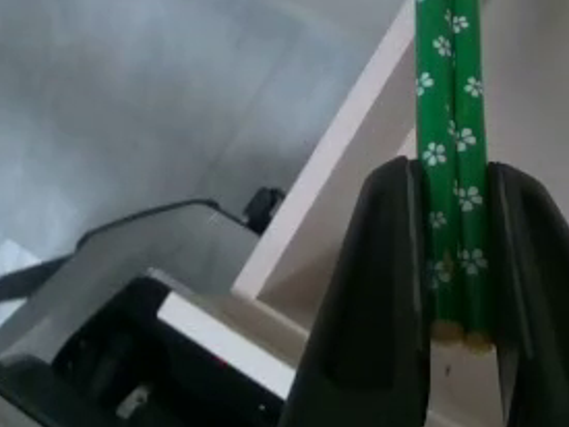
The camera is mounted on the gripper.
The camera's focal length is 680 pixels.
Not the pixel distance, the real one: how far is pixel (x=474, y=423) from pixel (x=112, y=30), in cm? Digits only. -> 84
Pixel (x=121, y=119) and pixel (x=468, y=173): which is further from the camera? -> pixel (x=121, y=119)
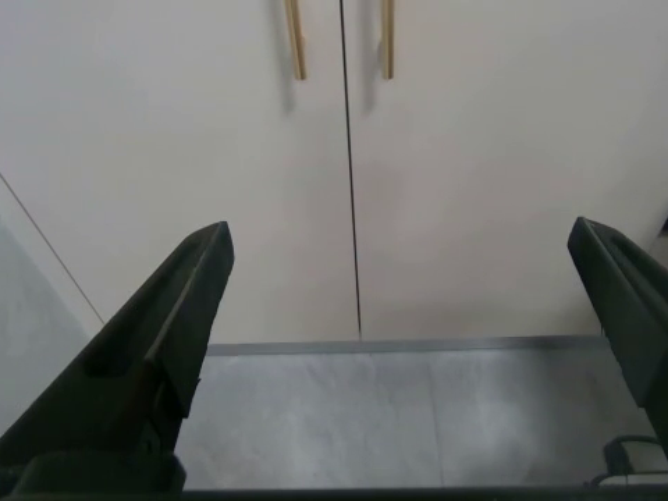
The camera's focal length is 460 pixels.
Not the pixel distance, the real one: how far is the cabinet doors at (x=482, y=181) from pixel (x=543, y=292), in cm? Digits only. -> 23
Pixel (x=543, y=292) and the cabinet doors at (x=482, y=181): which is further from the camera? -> pixel (x=543, y=292)
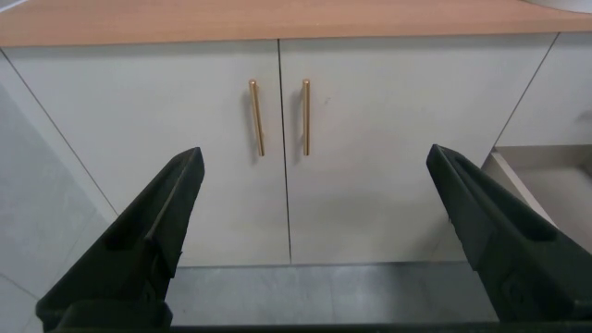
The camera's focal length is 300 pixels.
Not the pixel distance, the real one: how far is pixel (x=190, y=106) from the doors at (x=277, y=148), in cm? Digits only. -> 16
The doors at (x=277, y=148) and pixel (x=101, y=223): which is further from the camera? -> pixel (x=101, y=223)
